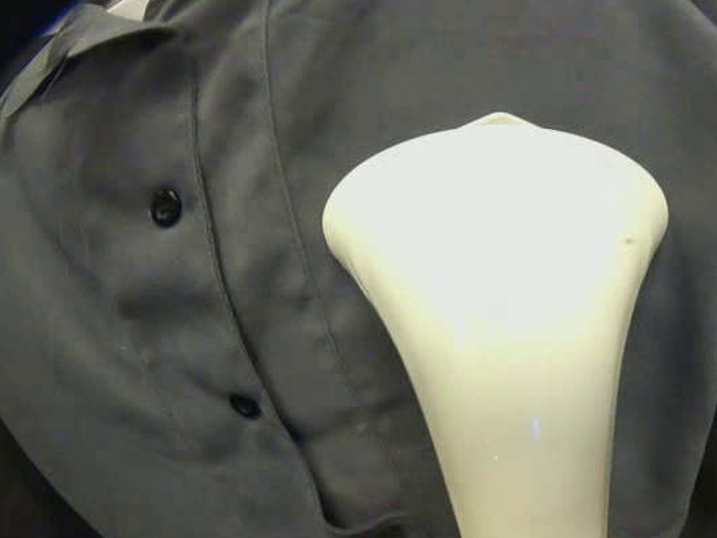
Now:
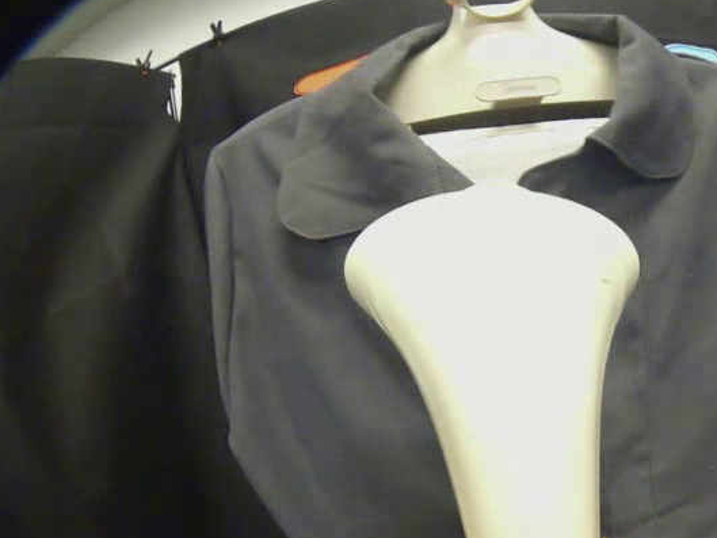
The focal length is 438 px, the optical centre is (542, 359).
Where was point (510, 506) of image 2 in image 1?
moved
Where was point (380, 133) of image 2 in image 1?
moved
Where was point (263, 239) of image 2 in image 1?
moved
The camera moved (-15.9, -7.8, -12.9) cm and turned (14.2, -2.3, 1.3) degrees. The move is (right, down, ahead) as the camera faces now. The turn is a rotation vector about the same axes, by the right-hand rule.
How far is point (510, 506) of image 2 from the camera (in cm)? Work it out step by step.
Match in image 1: it moved, so can't triangulate
Depth: about 10.6 cm
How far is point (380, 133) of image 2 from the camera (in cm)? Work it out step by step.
Match in image 1: it moved, so can't triangulate
Depth: about 19.8 cm
